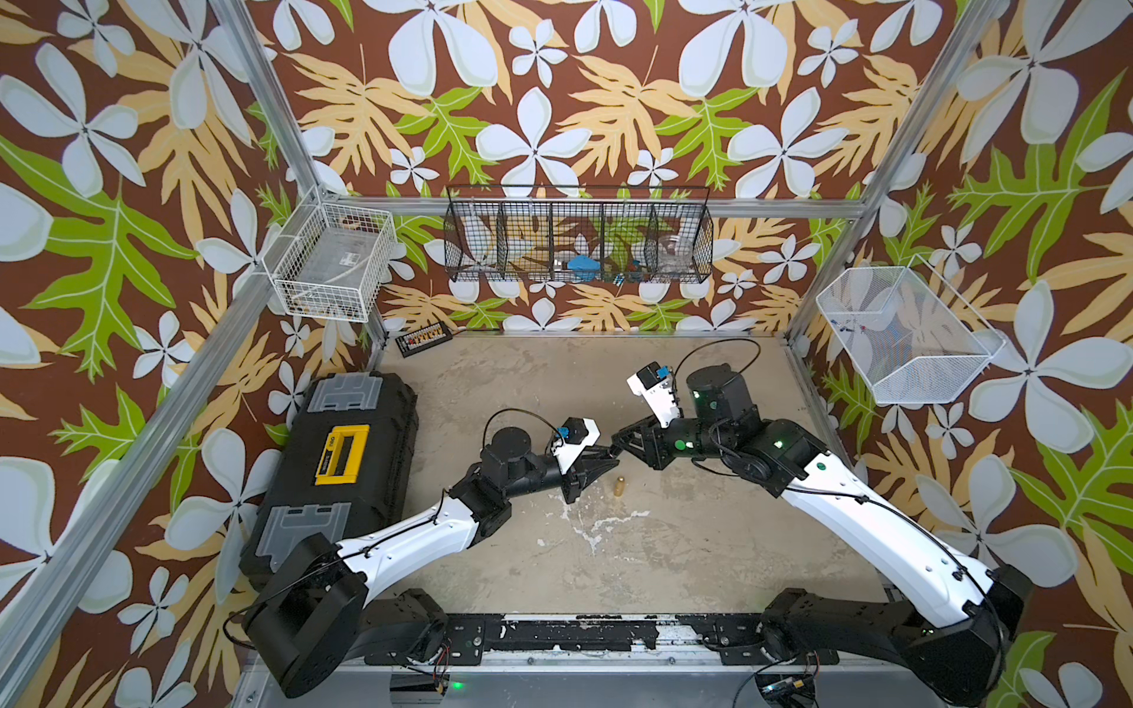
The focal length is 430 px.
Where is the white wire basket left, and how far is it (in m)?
(332, 265), 0.869 m
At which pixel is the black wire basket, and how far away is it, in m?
(522, 234), 1.027 m
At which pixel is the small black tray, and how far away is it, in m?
(419, 338), 1.192 m
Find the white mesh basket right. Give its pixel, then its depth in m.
(915, 340), 0.825 m
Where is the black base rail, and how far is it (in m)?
(730, 639), 0.757 m
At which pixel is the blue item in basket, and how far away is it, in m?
(585, 268), 0.956 m
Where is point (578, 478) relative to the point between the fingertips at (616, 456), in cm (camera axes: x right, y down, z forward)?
-6.7, 2.0, -6.6
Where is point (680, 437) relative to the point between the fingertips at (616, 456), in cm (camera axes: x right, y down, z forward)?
7.4, -5.0, -12.2
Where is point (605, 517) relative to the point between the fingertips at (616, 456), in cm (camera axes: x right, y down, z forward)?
-0.3, 15.8, 17.7
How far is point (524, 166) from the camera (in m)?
0.901
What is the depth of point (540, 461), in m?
0.676
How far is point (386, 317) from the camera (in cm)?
122.7
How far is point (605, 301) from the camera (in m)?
1.183
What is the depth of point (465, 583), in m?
0.823
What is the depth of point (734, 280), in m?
1.134
